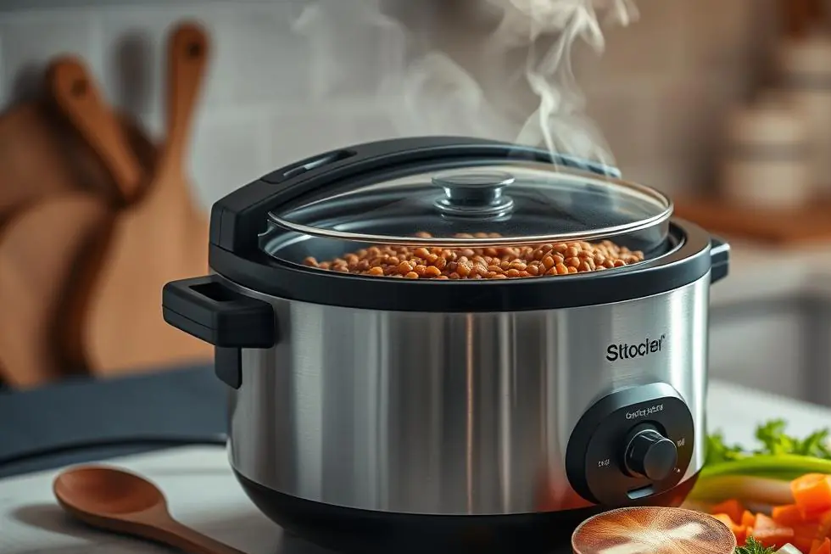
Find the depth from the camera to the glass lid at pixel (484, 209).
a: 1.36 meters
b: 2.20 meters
a: 1.36 meters
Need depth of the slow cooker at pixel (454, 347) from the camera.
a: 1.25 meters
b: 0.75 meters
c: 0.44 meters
a: 1.25 meters
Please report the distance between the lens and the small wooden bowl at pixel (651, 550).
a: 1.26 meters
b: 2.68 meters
a: 1.26 meters
